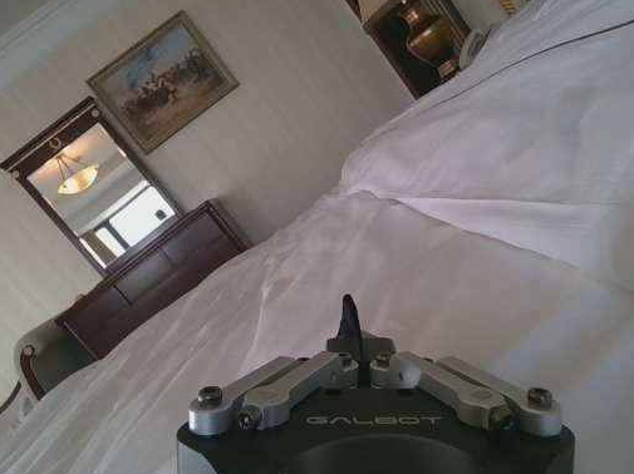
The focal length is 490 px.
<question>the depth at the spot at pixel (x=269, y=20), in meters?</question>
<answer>3.34</answer>
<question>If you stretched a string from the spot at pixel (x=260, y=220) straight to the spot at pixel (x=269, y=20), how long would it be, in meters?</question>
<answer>1.37</answer>
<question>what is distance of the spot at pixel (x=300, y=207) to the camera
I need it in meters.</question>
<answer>3.49</answer>
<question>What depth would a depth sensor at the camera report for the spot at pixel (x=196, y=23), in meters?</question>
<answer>3.30</answer>
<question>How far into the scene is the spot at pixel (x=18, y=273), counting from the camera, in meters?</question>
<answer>3.35</answer>
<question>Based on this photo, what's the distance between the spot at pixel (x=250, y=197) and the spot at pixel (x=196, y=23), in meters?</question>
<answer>1.22</answer>
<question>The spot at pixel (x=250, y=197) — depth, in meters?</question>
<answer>3.46</answer>
